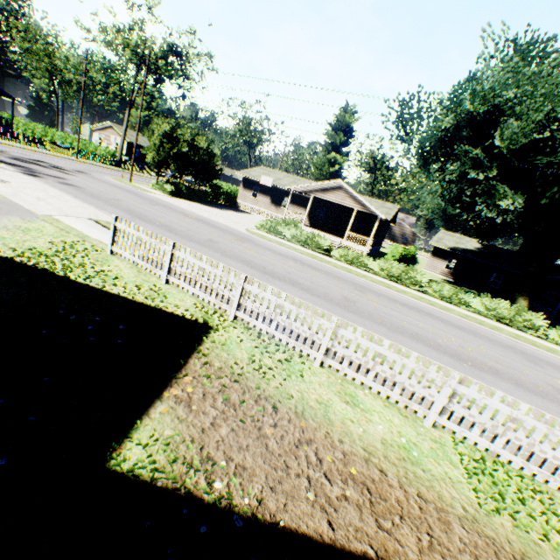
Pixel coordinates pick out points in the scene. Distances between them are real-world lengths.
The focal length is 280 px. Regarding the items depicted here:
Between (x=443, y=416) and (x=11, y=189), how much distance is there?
18456mm

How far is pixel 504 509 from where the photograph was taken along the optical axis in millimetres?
4316

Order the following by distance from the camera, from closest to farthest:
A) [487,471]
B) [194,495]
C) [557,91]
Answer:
[194,495] < [487,471] < [557,91]

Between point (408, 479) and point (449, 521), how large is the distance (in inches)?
24.6

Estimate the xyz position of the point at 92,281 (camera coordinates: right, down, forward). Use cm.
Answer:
(-473, 3, 705)

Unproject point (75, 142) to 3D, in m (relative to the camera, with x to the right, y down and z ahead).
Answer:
(-31.08, -20.96, 42.59)

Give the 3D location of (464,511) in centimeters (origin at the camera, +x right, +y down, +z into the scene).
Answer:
(268, 337, 408)

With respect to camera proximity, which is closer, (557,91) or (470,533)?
(470,533)

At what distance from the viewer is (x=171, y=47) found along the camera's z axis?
35.9m

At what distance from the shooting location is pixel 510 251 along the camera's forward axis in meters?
35.6

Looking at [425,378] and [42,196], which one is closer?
[425,378]

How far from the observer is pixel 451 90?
19188 millimetres

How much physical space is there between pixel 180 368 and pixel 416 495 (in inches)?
165

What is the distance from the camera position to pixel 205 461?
3594 millimetres

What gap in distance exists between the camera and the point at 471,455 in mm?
5215

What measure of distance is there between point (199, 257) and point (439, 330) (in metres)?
11.0

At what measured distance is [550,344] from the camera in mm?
16797

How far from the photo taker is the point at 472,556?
3490 millimetres

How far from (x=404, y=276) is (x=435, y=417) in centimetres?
1555

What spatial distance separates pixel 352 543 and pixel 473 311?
19951 mm

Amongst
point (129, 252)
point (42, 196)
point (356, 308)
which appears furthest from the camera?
point (42, 196)

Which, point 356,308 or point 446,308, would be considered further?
point 446,308

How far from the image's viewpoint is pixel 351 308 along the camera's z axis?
1169 cm
